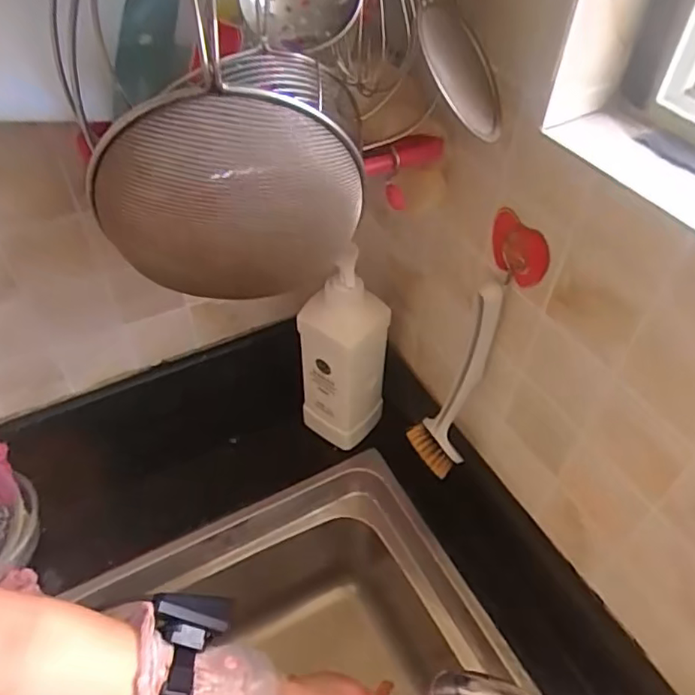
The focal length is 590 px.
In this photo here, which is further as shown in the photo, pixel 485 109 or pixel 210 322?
pixel 210 322

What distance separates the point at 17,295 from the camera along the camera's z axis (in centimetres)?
58.4

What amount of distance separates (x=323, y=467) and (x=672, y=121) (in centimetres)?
52.6

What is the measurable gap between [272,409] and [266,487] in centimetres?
9.9

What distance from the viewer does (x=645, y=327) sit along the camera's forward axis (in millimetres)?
383

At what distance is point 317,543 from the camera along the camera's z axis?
0.867 m

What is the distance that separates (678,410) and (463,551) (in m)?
0.387

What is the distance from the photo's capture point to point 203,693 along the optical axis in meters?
0.481

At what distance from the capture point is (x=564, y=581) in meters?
0.638

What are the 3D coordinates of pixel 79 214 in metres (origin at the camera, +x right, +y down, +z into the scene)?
(-0.244, -0.121, 0.540)

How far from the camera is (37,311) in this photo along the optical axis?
602mm

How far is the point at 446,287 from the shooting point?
1.928 feet

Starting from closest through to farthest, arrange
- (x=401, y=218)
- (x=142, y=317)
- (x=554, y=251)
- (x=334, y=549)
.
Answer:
(x=554, y=251)
(x=401, y=218)
(x=142, y=317)
(x=334, y=549)

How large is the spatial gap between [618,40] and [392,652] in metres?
0.744

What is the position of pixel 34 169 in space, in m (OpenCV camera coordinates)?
(-0.256, -0.146, 0.488)

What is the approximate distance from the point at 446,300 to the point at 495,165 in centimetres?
16.6

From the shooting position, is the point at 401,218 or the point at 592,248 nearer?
the point at 592,248

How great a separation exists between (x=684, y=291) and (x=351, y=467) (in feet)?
1.574

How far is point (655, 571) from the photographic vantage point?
1.522 ft

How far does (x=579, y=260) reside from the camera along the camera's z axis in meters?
0.406

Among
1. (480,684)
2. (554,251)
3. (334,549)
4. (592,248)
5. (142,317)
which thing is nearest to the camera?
(480,684)

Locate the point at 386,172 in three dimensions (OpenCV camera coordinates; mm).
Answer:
(30, -138, 467)

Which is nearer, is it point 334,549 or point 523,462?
point 523,462
